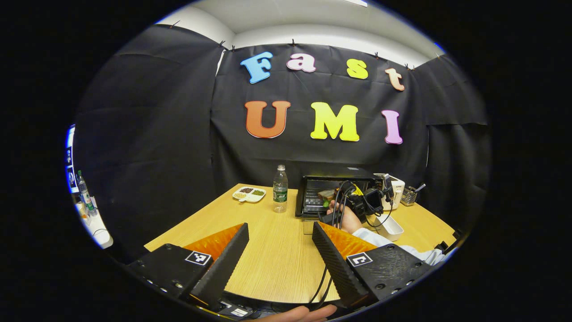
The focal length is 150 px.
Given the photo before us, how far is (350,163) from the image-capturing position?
878 mm

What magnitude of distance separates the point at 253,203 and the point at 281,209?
0.149m

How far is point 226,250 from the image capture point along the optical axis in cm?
8.2

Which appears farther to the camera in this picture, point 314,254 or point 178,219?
point 178,219

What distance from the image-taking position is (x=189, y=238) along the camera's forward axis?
310mm

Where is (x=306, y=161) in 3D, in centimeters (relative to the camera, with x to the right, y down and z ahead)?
(14.1, -2.2, 90.6)

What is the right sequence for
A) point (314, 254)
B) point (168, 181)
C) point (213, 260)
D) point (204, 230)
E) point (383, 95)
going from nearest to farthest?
point (213, 260) < point (314, 254) < point (204, 230) < point (168, 181) < point (383, 95)

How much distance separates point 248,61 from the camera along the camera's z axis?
0.815 metres

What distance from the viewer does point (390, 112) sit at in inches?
30.38

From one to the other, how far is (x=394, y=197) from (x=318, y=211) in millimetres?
359

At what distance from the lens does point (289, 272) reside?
24.0cm

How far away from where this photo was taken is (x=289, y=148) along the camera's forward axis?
35.70 inches

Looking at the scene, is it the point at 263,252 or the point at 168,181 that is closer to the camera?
the point at 263,252

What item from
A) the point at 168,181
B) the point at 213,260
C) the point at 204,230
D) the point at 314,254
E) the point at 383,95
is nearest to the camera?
the point at 213,260

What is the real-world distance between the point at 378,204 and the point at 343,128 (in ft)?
2.265

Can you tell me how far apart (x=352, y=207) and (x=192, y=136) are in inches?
35.50

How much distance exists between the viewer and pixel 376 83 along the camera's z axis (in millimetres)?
786

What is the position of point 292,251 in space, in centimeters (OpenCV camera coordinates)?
(2.1, 27.2, 32.7)

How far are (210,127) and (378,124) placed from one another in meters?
1.172

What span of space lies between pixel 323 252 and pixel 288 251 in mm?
290

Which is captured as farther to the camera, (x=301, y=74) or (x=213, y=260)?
(x=301, y=74)

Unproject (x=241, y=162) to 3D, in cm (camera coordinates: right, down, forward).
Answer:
(-28.3, -1.6, 92.8)

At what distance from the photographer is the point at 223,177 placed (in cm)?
96.0
